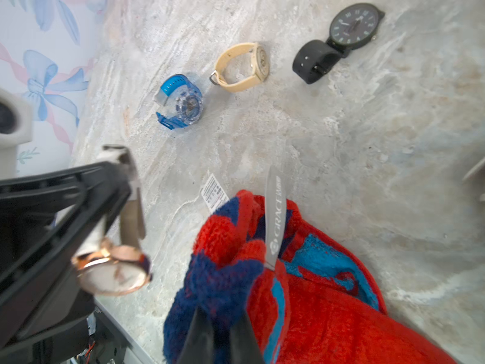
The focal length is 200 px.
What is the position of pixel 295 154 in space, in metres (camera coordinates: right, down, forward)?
(0.053, -0.026, 0.216)

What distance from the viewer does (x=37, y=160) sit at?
18.27 inches

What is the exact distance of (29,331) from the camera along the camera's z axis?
8.1 cm

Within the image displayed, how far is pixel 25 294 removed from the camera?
0.071 meters

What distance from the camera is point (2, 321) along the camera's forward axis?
0.068m

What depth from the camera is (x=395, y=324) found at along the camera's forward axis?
0.152 m

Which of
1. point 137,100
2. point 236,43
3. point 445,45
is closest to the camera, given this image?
point 445,45

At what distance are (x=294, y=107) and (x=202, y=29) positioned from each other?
0.659 feet

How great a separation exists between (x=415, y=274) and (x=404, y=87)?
140 mm

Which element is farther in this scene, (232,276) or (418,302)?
(418,302)

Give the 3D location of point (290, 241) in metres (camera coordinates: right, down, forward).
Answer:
(0.041, 0.049, 0.185)

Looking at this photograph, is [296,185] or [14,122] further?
[296,185]

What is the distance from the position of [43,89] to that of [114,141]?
27.1 centimetres

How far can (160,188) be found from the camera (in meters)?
0.303

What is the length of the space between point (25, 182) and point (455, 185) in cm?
25.8

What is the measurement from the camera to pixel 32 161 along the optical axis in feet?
1.495

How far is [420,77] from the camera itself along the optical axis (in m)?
0.178
